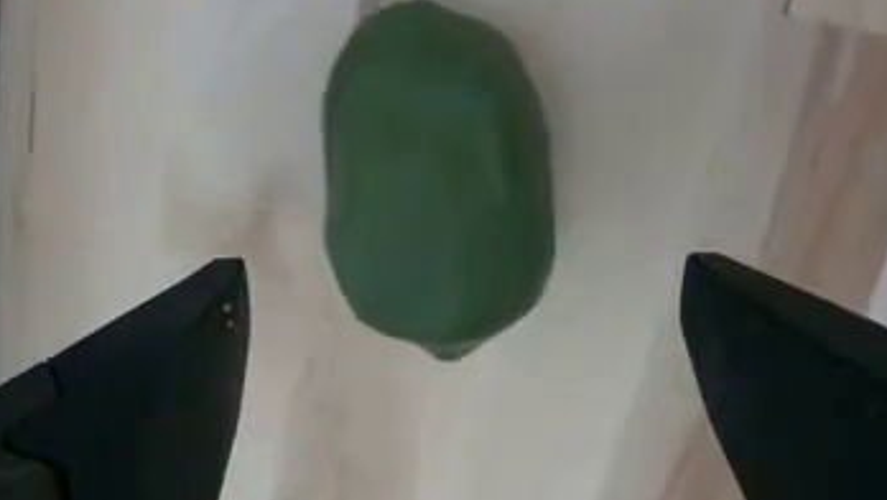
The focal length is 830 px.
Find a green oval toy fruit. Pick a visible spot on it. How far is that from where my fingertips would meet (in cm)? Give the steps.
Where the fingertips would meet: pixel (464, 296), depth ≈ 11.0 cm
Green oval toy fruit: pixel (437, 177), depth ≈ 15.5 cm
Ahead = object depth - fingertip depth = 15.5 - 11.0 = 4.5 cm
Right of the fingertips ≈ -0.1 cm
Down from the fingertips ≈ -1.4 cm
Straight-line distance = √(ahead² + right² + down²) = √(4.5² + (-0.1)² + (-1.4)²) = 4.7 cm
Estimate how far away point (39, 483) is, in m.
0.06
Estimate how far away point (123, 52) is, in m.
0.21
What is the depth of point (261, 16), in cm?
20.1
